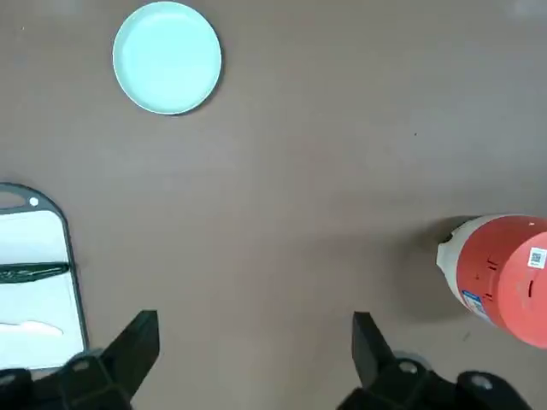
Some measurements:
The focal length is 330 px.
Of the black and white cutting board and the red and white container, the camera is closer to the red and white container.
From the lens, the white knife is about 625 millimeters away.
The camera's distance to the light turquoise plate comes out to 569 millimeters.
